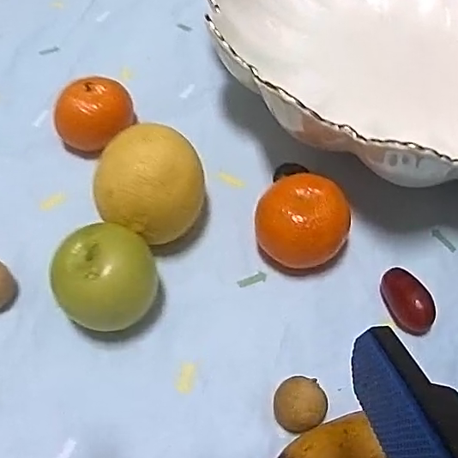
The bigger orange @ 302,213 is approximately 45 millimetres in width.
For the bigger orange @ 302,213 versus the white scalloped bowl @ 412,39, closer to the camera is the bigger orange.
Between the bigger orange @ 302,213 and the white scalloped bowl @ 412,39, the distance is 194 millimetres.
